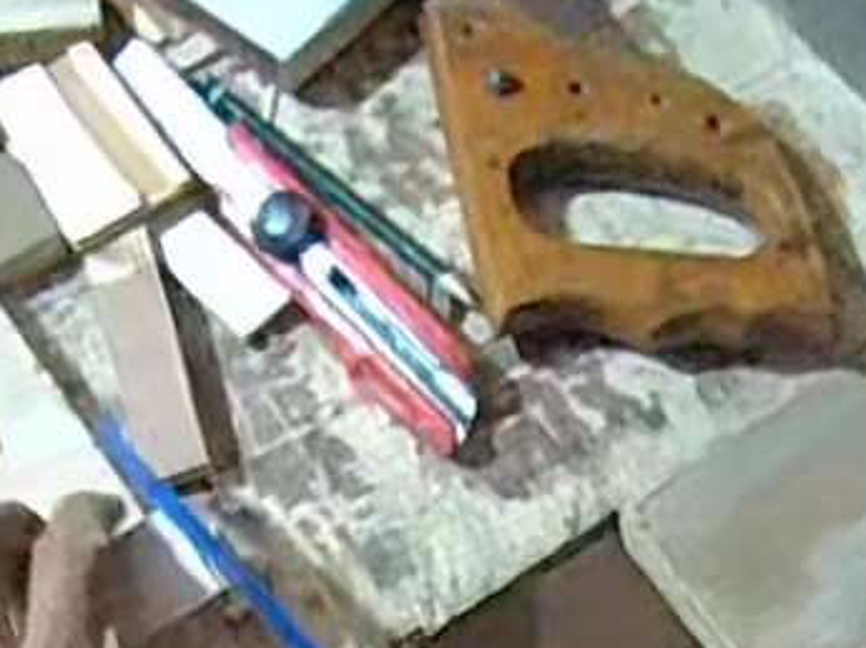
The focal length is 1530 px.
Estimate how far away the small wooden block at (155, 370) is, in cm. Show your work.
Opposite edges: (118, 238), (180, 483)
Physical size across the view: about 7.9 cm
Size in pixels = sqrt((180 - 118)^2 + (483 - 238)^2) = 253 px
Depth = focal length * physical size / size in pixels = 1530 * 7.9 / 253 = 47.8 cm
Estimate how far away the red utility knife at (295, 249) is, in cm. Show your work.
Opposite edges: (112, 58), (471, 427)
Physical size across the view: about 16.9 cm
Size in pixels = sqrt((471 - 112)^2 + (427 - 58)^2) = 515 px
Depth = focal length * physical size / size in pixels = 1530 * 16.9 / 515 = 50.2 cm
